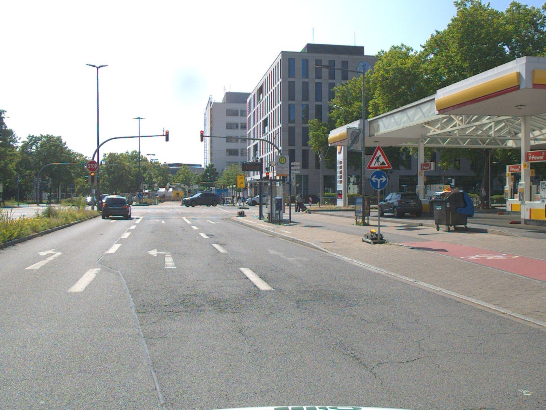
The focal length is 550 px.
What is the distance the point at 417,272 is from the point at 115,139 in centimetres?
3765

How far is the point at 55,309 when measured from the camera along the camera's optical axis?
24.6 ft

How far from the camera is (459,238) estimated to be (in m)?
18.2

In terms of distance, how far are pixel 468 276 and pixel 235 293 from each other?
15.8ft

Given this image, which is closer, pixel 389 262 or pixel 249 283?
pixel 249 283

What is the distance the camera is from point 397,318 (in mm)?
7221

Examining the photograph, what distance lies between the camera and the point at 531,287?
31.1ft

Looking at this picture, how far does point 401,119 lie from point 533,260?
64.2 feet

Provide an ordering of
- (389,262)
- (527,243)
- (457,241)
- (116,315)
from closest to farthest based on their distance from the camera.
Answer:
(116,315) → (389,262) → (527,243) → (457,241)

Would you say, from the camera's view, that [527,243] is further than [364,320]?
Yes

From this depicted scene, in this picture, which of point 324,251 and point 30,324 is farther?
point 324,251

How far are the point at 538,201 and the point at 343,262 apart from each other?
15.4 meters

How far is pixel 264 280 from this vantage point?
10398 millimetres

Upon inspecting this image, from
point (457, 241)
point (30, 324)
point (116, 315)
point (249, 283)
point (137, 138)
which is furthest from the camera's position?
point (137, 138)

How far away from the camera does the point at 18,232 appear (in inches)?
672

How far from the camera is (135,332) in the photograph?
6242 mm

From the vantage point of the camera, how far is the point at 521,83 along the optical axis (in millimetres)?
19415

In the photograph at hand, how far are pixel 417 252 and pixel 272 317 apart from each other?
8.61 metres

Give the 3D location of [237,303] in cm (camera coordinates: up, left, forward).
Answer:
(-138, 52, 816)

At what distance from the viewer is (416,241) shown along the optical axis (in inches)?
689

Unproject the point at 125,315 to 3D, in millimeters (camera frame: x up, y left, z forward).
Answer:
(-1374, 1936, 7287)

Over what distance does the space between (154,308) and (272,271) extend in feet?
14.6

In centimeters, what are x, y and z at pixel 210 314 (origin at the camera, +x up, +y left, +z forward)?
(-138, 83, 733)
